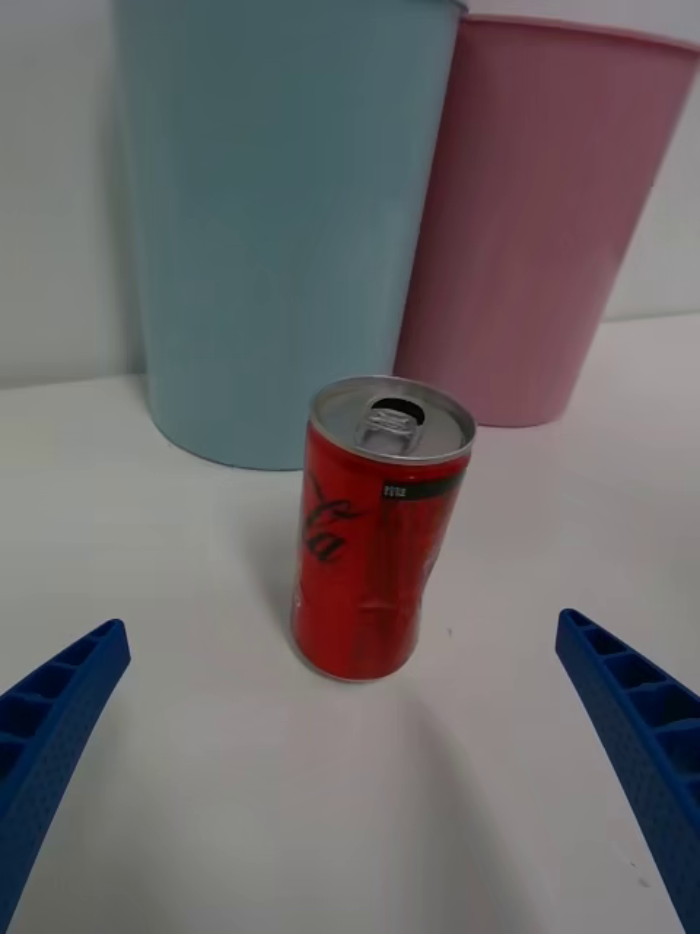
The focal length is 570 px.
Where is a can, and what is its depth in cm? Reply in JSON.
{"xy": [376, 527], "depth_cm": 16.7}
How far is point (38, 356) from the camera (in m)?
0.372
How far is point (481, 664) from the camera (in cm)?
22.1
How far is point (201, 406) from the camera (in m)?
0.307
